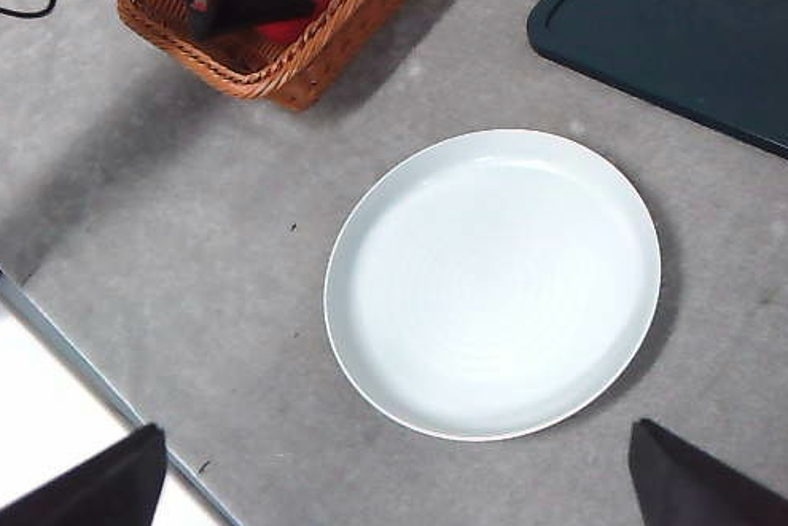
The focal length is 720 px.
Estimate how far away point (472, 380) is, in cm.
38.3
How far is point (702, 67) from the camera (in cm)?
41.4
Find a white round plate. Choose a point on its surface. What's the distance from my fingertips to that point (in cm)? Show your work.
Where the fingertips would meet: pixel (403, 444), depth ≈ 12.3 cm
White round plate: pixel (492, 281), depth ≈ 40.3 cm
Forward = object depth − fingertip depth = 40.3 − 12.3 = 28.0 cm
Right of the fingertips ≈ 5.2 cm
Down from the fingertips ≈ -2.4 cm
Straight-line distance = √(forward² + right² + down²) = √(28.0² + 5.2² + (-2.4)²) = 28.6 cm
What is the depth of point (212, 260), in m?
0.482
